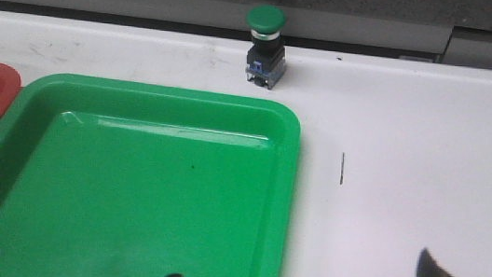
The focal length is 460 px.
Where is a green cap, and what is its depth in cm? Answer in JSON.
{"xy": [266, 19], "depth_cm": 44.0}
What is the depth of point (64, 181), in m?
0.403
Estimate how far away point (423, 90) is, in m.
0.502
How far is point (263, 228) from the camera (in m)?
0.372
